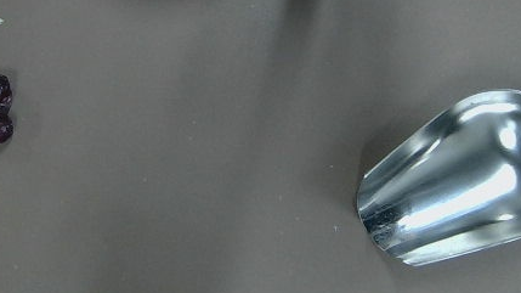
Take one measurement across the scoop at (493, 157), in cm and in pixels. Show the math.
Physical size ≈ 9.8 cm
Edge pixels: (476, 94), (516, 239)
Size in pixels = sqrt((516 - 476)^2 + (239 - 94)^2) = 150 px
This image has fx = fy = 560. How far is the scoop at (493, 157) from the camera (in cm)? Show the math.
Distance = focal length * physical size / size in pixels = 560 * 9.8 / 150 = 36.6 cm
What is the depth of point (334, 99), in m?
0.419
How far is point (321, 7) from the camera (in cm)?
43.7
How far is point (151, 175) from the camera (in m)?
0.403
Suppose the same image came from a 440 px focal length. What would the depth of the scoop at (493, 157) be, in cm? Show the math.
Distance = focal length * physical size / size in pixels = 440 * 9.8 / 150 = 28.7 cm
